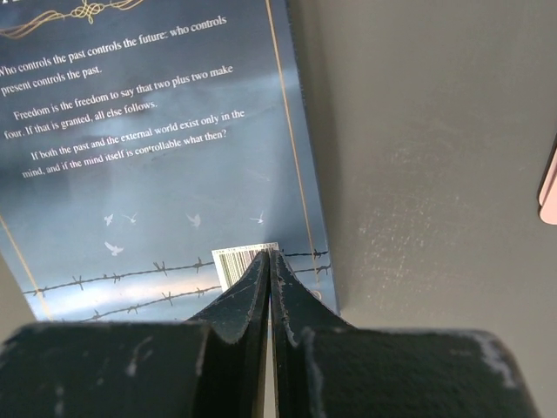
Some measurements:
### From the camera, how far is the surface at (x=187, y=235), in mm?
149

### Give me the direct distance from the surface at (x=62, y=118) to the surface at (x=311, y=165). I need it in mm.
101

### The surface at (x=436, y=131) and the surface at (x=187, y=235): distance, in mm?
112

